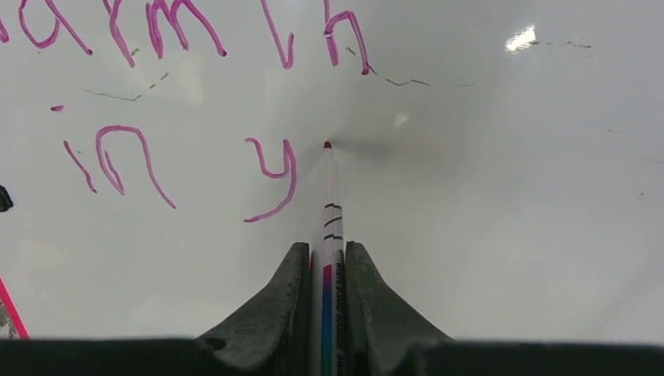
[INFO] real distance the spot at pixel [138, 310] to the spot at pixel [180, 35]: 16.7 cm.
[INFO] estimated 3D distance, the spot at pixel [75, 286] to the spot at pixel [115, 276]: 2.9 cm.
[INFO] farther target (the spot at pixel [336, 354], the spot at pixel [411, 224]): The spot at pixel [411, 224].
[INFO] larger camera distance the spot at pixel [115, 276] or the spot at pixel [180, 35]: The spot at pixel [115, 276].
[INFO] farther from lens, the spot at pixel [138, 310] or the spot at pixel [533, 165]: The spot at pixel [138, 310].
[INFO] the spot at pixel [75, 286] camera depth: 26.7 cm.
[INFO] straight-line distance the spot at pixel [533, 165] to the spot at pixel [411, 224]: 5.7 cm.
